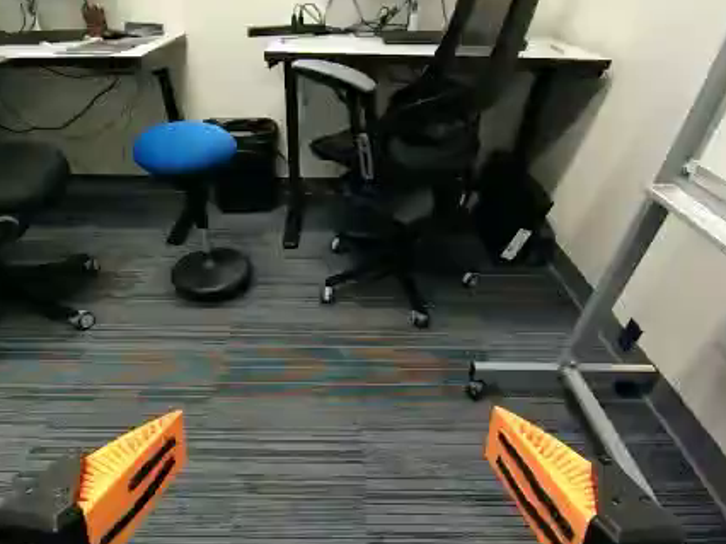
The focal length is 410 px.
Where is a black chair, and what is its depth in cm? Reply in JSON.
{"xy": [397, 138], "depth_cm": 121.1}
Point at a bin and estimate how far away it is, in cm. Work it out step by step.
Pixel: (247, 164)
Edge pixels: (245, 118), (248, 211)
Apparent span = √((248 - 245)² + (211 - 118)²) = 93 px
True span ≈ 45.3 cm
Distance from the camera = focal length · true span / apparent span = 410 · 45.3 / 93 = 199.7 cm
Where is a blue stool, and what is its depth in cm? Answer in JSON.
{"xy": [183, 149], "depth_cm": 121.5}
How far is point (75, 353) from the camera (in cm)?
140.2
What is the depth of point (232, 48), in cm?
186.3
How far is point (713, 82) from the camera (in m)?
0.714
